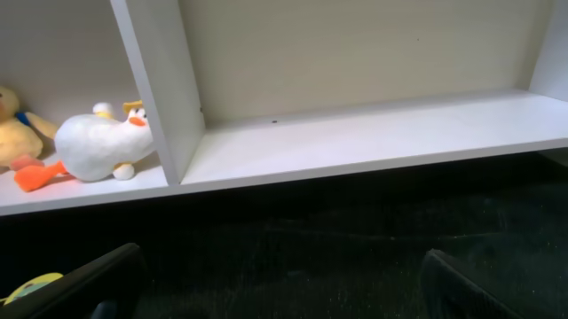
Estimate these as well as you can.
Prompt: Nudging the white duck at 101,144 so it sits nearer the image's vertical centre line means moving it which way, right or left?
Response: Right.

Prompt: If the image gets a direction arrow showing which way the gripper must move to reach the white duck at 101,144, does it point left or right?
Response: Left.

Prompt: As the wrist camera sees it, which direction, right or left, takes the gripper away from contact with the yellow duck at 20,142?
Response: Right.

